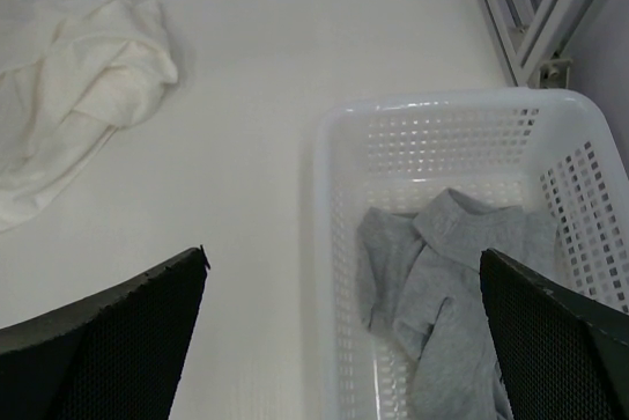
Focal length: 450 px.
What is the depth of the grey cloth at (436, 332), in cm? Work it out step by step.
Real size ≈ 20.4 cm
Opposite edges: (416, 419), (468, 197)
Size in the image = √((468 − 416)² + (419 − 197)²) = 228 px
Depth = focal length × real size / size in the image = 450 × 20.4 / 228 = 40.3 cm
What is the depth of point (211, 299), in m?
0.453
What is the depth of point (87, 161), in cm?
51.4
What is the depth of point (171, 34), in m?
0.589
